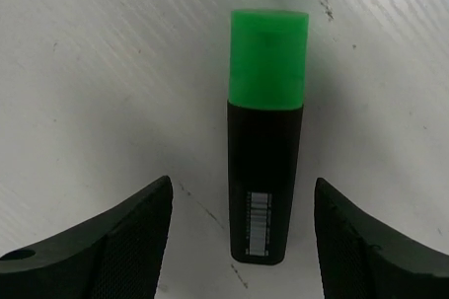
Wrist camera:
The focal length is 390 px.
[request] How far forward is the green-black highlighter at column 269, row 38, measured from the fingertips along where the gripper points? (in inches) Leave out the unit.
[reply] 1.0
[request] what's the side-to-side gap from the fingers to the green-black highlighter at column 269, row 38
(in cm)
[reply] right: 1.0
